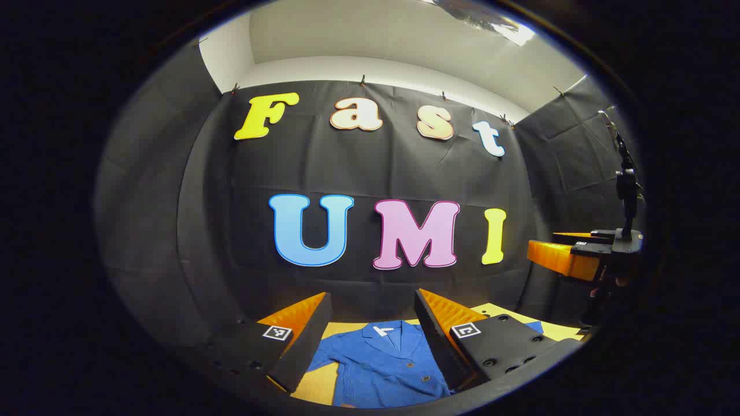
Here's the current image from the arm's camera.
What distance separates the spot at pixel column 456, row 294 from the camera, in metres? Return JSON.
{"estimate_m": 0.662}

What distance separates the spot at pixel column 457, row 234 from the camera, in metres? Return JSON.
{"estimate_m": 0.674}

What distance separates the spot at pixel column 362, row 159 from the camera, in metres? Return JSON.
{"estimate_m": 0.658}

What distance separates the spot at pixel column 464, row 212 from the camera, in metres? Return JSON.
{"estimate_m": 0.679}

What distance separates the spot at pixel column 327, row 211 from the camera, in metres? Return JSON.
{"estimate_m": 0.634}

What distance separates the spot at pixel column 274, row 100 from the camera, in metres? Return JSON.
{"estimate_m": 0.625}

